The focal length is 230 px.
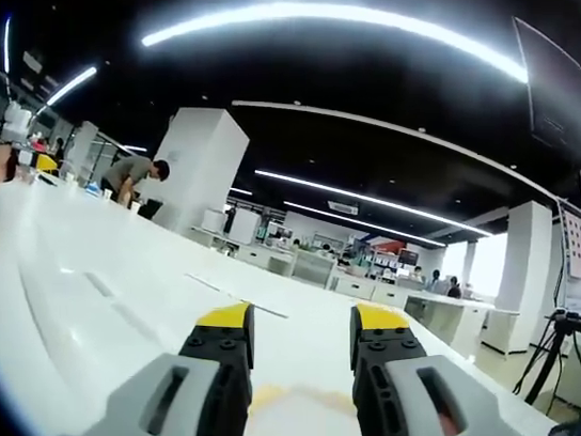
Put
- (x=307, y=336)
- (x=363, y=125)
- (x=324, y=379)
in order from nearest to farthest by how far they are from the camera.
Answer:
1. (x=324, y=379)
2. (x=307, y=336)
3. (x=363, y=125)

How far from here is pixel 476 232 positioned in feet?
12.827

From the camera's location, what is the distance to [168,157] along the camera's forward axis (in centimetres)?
309.1

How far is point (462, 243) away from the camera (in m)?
4.360

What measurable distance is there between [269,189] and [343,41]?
3702 mm

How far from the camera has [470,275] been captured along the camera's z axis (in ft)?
13.215

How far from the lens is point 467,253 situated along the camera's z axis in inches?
165.97

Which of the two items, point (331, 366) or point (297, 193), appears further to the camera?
point (297, 193)

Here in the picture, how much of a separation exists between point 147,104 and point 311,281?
4.279m

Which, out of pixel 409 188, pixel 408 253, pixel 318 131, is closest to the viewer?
pixel 318 131

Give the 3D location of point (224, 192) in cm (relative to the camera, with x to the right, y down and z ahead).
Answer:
(-110.9, -41.7, 368.3)

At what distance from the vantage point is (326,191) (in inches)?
186.82

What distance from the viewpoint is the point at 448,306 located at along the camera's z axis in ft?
7.334

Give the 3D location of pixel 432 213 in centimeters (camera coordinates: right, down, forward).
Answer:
(315.4, -8.2, 434.1)

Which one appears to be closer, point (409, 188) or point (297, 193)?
point (409, 188)

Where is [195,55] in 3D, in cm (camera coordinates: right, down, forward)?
(-121.1, -200.4, 208.5)

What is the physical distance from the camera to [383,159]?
3223 mm

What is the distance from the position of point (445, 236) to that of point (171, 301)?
5714mm

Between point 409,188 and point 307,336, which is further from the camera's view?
point 409,188

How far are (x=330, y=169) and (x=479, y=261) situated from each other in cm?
420.5

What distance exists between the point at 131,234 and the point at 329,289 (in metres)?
2.040

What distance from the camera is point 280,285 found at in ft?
2.825

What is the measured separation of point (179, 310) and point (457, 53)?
2381 mm
